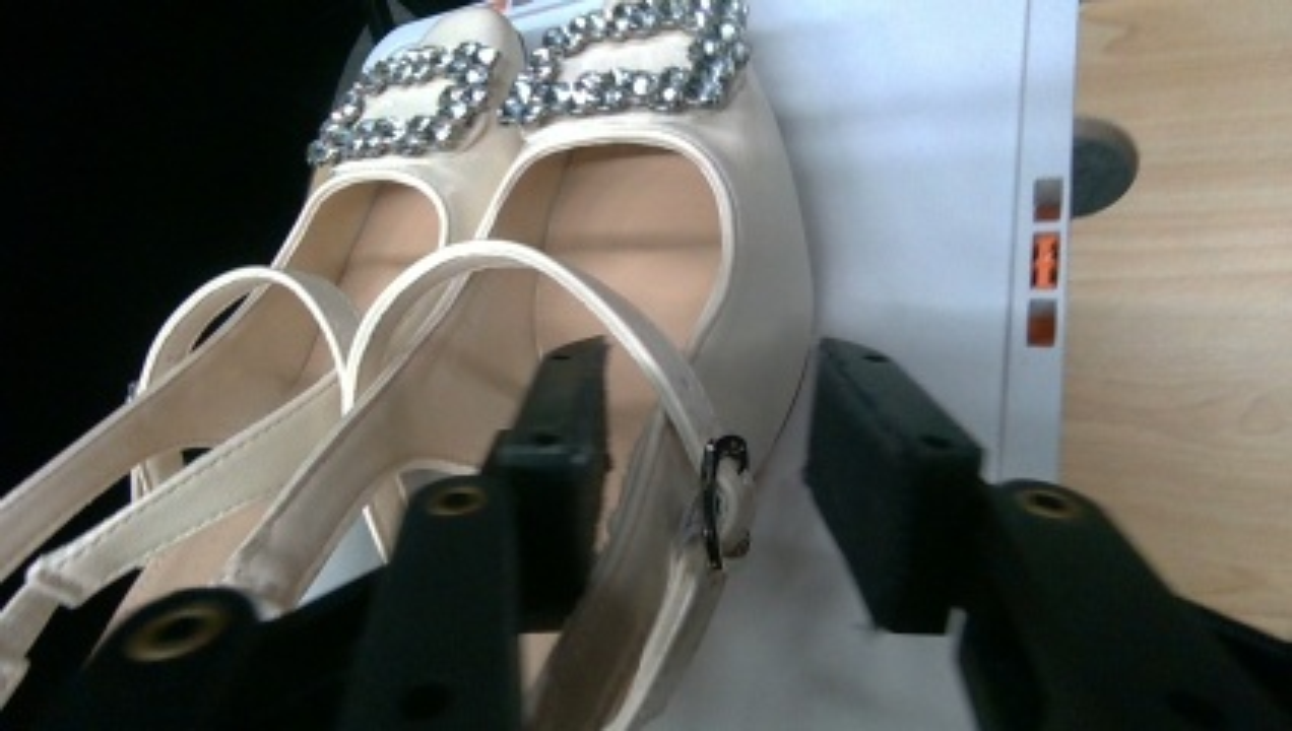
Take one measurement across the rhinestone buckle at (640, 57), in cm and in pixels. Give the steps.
Actual size ≈ 5.6 cm
Edges: (524, 70), (748, 47)
Size in pixels = √((748 − 524)² + (70 − 47)²) = 225 px
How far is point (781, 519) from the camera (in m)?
0.141
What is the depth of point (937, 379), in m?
0.138
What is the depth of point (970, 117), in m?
0.148
